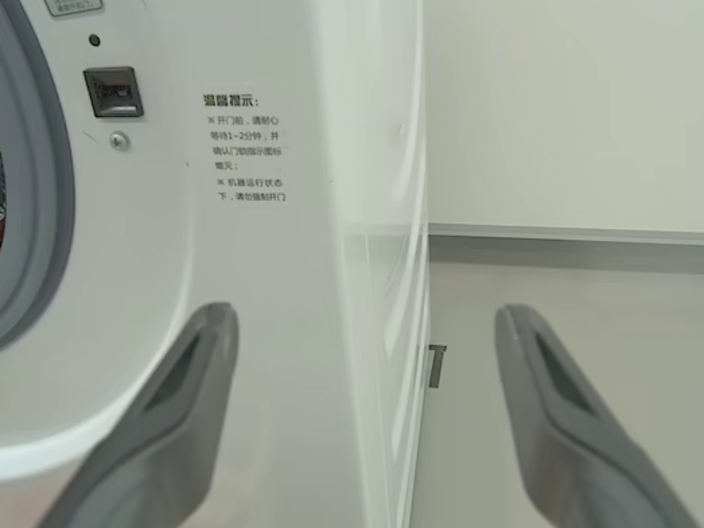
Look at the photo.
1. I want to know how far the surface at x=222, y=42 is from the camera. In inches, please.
Maybe 9.0in.
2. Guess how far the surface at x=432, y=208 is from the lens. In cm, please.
Looks like 92.5cm.
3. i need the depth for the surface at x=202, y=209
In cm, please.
Around 26.5cm.
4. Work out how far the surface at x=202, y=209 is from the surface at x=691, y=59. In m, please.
Estimated: 0.695m.
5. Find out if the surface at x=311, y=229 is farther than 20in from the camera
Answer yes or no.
No
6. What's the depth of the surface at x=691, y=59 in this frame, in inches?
Maybe 29.7in.
